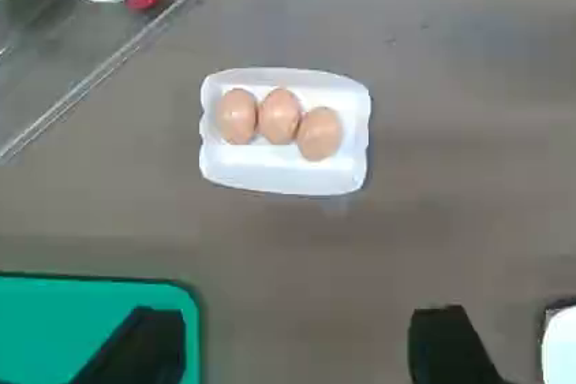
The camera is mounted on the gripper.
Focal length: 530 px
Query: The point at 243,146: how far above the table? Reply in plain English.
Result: The point at 243,146 is 18 mm above the table.
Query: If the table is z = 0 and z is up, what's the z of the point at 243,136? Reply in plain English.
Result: The point at 243,136 is 35 mm above the table.
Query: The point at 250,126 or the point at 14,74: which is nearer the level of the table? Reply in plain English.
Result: The one that's lower is the point at 14,74.
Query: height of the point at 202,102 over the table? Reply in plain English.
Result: Relative to the table, the height of the point at 202,102 is 20 mm.
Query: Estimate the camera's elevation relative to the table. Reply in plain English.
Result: The lens's height over the table is 562 mm.
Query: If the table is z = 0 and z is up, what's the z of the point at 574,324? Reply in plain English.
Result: The point at 574,324 is 22 mm above the table.
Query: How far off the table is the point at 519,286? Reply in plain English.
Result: Measured up from the table, the point at 519,286 is at 0 mm.
